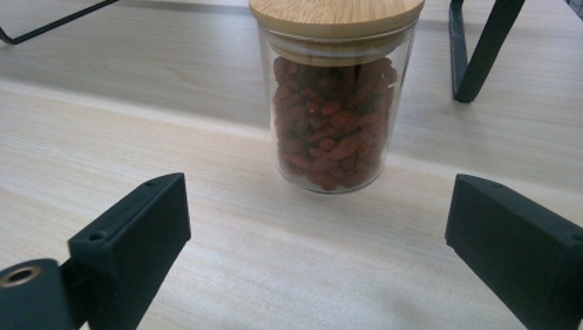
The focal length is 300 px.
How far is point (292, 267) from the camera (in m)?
0.17
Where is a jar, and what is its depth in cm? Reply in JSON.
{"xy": [337, 43], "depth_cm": 13.5}
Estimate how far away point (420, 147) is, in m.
0.24
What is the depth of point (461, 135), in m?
0.25
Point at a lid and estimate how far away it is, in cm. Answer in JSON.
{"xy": [312, 18], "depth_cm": 13.3}
